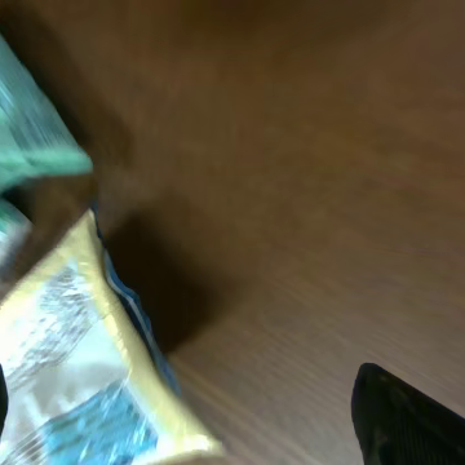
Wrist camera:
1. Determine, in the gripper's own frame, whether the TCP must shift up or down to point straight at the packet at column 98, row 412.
Shift down.
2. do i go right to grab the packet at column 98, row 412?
no
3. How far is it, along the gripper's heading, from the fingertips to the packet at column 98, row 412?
69 mm along the approach axis.
